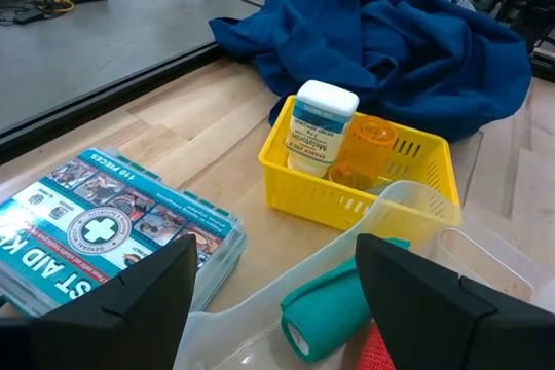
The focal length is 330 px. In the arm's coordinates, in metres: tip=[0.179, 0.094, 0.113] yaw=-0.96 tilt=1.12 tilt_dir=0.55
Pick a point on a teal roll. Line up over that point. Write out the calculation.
Teal roll: at (326, 313)
Going straight down, the gripper lands at: (243, 366)
Error right in the image: about 0.046 m
Error up in the image: about 0.022 m
Image right, in the arm's axes = (cos(yaw), sin(yaw)) = (cos(-0.96), sin(-0.96)) = (0.574, -0.819)
Image up, in the arm's axes = (-sin(yaw), cos(yaw)) = (0.819, 0.574)
Move = error right * image right + error up * image up = 0.046 * (0.574, -0.819) + 0.022 * (0.819, 0.574) = (0.044, -0.025) m
Target = tip + move = (0.179, 0.094) + (0.044, -0.025) = (0.223, 0.069) m
Distance to move = sqrt(0.044^2 + (-0.025)^2) = 0.051 m
Lined up before the move (within 0.02 m)? 0.051 >= 0.02, so no
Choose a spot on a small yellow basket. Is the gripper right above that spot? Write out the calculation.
Small yellow basket: at (305, 195)
Going straight down, the gripper lands at: (243, 366)
Error right in the image: about 0.044 m
Error up in the image: about 0.116 m
Image right, in the arm's axes = (cos(yaw), sin(yaw)) = (cos(-0.96), sin(-0.96)) = (0.574, -0.819)
Image up, in the arm's axes = (-sin(yaw), cos(yaw)) = (0.819, 0.574)
Move = error right * image right + error up * image up = 0.044 * (0.574, -0.819) + 0.116 * (0.819, 0.574) = (0.120, 0.031) m
Target = tip + move = (0.179, 0.094) + (0.120, 0.031) = (0.299, 0.125) m
Distance to move = sqrt(0.120^2 + 0.031^2) = 0.124 m
Lined up (within 0.02 m)? 0.124 >= 0.02, so no
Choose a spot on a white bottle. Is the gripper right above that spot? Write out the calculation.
White bottle: at (326, 104)
Going straight down, the gripper lands at: (243, 366)
Error right in the image: about 0.057 m
Error up in the image: about 0.168 m
Image right, in the arm's axes = (cos(yaw), sin(yaw)) = (cos(-0.96), sin(-0.96)) = (0.574, -0.819)
Image up, in the arm's axes = (-sin(yaw), cos(yaw)) = (0.819, 0.574)
Move = error right * image right + error up * image up = 0.057 * (0.574, -0.819) + 0.168 * (0.819, 0.574) = (0.170, 0.050) m
Target = tip + move = (0.179, 0.094) + (0.170, 0.050) = (0.349, 0.144) m
Distance to move = sqrt(0.170^2 + 0.050^2) = 0.177 m
Lined up (within 0.02 m)? 0.177 >= 0.02, so no
